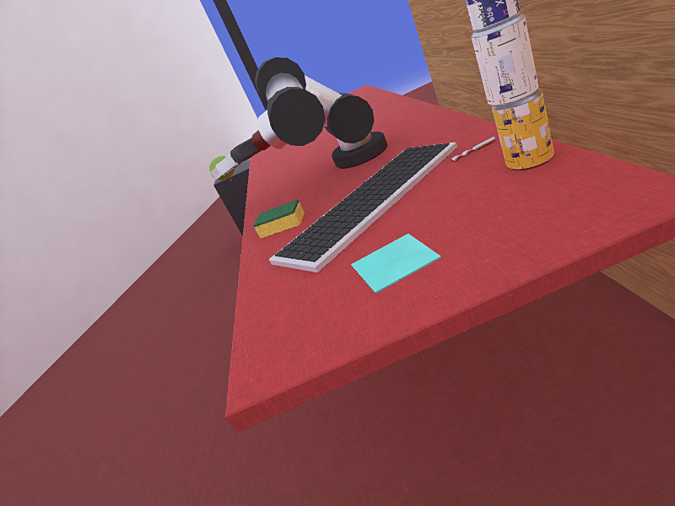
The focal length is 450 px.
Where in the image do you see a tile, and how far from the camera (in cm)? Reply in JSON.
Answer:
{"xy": [394, 262], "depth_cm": 63.0}

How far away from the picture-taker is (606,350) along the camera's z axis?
1.18 meters

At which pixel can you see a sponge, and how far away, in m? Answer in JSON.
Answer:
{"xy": [279, 219], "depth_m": 0.901}

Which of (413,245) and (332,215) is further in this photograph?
(332,215)

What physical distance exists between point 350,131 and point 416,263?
552 mm

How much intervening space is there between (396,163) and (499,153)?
21.6cm

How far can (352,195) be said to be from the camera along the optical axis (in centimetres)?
88.7

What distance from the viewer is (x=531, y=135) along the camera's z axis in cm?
68.0

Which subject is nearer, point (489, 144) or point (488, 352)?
point (489, 144)

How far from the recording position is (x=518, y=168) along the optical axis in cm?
71.6

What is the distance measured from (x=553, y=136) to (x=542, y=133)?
2.526 ft

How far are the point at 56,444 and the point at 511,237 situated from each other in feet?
6.67

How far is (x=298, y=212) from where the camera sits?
91.6cm

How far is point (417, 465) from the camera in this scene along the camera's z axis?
1115 millimetres

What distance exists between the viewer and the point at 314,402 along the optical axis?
1.45m

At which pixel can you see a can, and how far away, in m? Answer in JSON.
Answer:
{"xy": [525, 132], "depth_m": 0.679}

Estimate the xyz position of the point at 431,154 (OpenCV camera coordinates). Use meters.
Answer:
(0.189, -0.197, 0.898)

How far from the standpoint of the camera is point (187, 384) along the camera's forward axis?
6.002 ft

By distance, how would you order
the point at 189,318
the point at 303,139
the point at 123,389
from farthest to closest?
the point at 189,318, the point at 123,389, the point at 303,139

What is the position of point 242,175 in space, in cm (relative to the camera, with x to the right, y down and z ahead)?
(-55.8, -45.4, 262.6)
